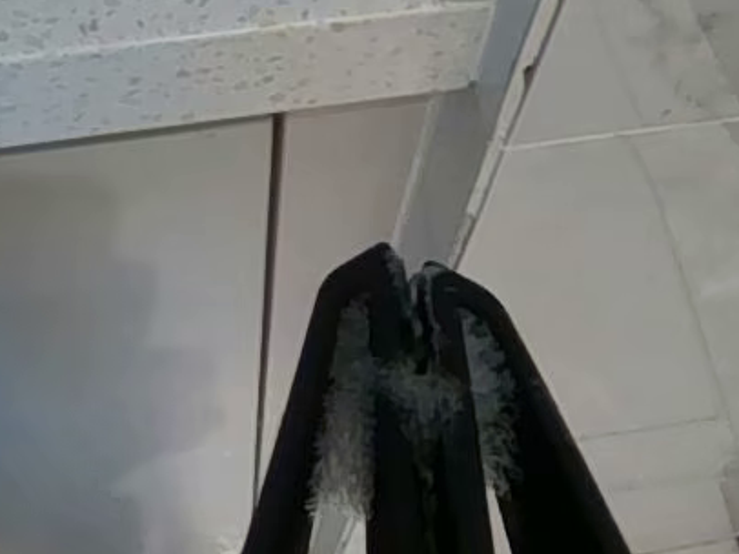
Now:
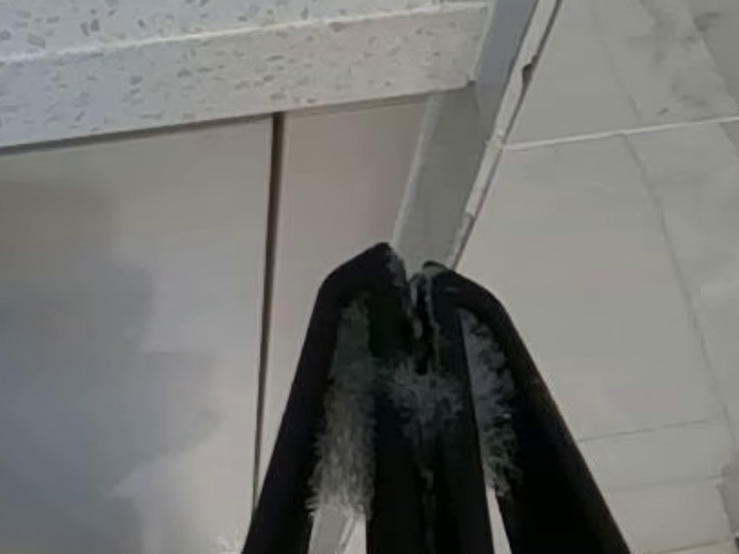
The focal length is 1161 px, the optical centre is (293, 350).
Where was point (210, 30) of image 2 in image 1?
[209, 30]
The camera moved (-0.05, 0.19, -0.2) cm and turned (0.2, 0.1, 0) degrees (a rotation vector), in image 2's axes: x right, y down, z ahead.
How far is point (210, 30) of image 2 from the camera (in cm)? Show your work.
Same point in image 1: (209, 30)
Lens distortion: small
Corrected for the turn = (209, 30) rotated by (-0.2, -0.1, 0) degrees = (207, 34)
Shift in y = 34 − 30 = 4 px, too small to triangulate
Depth by eye ≈ 29.8 cm
